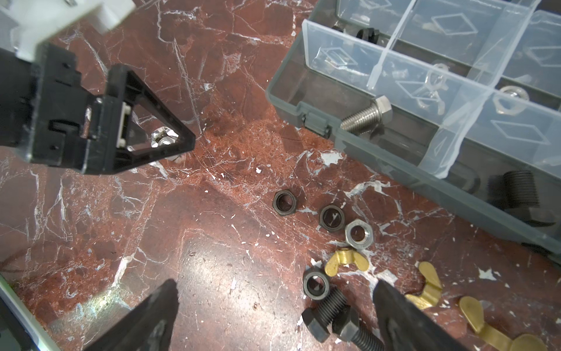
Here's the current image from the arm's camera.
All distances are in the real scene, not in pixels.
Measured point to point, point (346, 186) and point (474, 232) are 0.111 metres apart.
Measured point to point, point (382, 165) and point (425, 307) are 0.115 metres apart.
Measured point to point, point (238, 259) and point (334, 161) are 0.138 metres apart.
